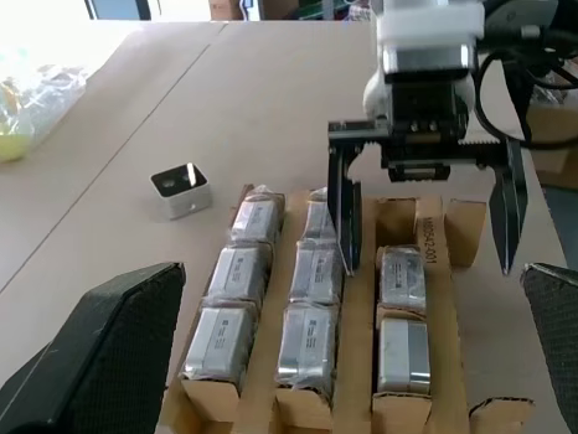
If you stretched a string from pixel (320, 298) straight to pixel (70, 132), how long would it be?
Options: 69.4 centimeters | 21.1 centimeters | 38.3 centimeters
38.3 centimeters
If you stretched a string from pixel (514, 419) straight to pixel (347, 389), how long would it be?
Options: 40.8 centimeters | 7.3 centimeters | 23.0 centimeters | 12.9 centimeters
7.3 centimeters
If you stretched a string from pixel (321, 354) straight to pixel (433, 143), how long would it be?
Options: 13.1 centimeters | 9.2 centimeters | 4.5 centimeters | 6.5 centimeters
13.1 centimeters
